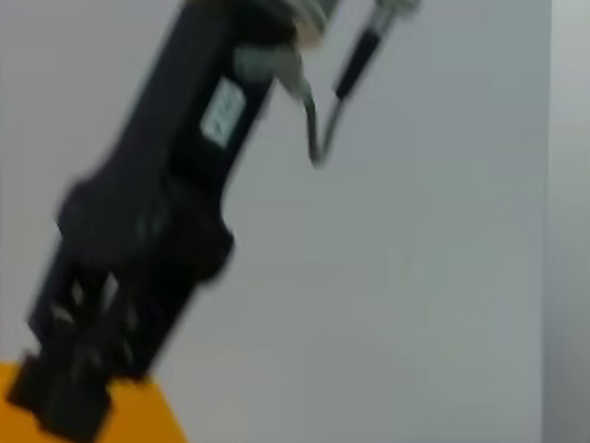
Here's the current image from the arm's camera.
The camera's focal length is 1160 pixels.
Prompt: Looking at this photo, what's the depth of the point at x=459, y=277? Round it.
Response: 80 cm

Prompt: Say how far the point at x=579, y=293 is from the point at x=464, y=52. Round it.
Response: 181 cm

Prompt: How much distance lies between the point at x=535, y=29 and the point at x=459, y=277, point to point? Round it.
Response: 17 cm

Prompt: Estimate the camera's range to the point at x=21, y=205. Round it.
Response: 88 cm

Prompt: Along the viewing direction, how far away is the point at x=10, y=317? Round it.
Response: 88 cm

